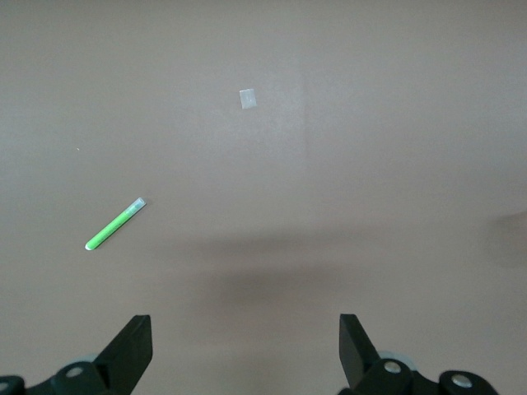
Up or down, and how much, to bring the fingers in line with the light green pen near (137, 205) in the wrist camera picture (m)?
0.021 meters up
gripper to the light green pen near (137, 205): go left or go right?
left
How far away along the pointing direction is the light green pen near (137, 205) from the gripper fingertips (m)?
approximately 0.387 meters
